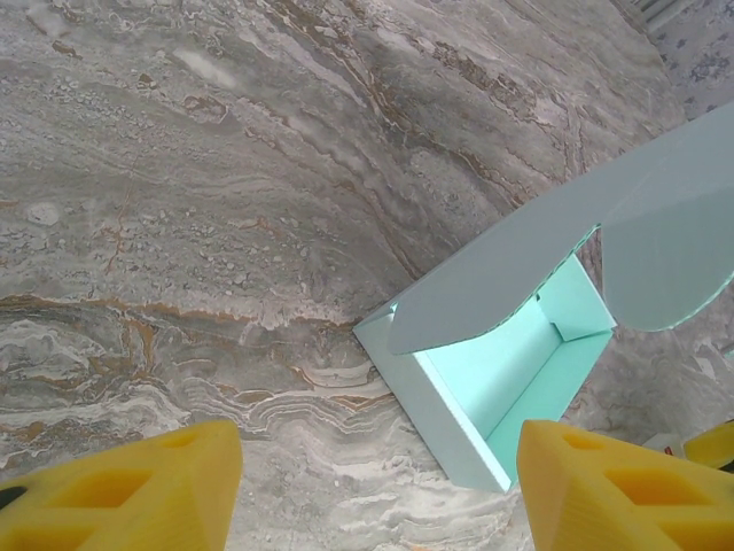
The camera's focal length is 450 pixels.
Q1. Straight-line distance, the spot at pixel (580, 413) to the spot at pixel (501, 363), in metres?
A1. 0.083 metres

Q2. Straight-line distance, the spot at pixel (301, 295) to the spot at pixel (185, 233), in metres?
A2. 0.063 metres

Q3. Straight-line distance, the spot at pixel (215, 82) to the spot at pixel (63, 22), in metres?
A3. 0.070 metres

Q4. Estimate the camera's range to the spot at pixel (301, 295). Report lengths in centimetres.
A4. 23.1 centimetres

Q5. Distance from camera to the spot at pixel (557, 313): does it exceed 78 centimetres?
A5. No

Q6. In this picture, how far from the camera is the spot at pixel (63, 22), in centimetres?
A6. 20.9 centimetres

